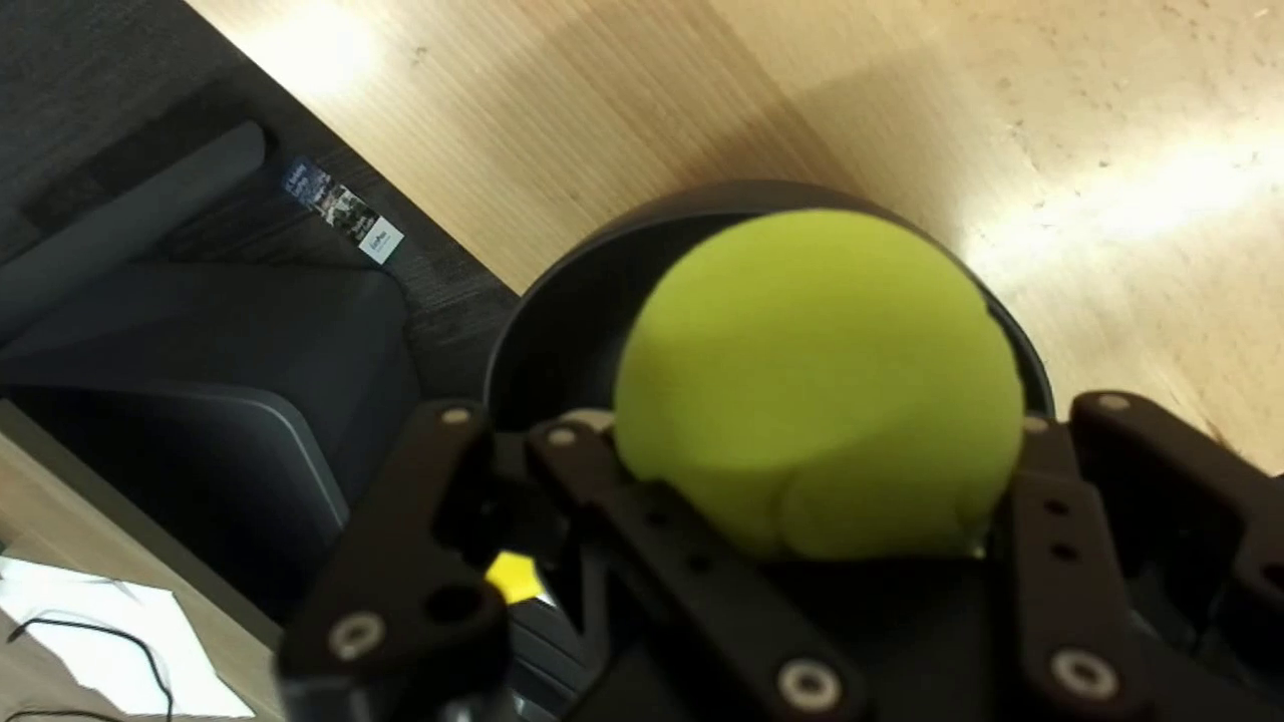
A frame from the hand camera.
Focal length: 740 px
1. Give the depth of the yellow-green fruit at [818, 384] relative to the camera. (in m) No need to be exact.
0.10 m
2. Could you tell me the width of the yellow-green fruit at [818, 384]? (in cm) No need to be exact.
6 cm
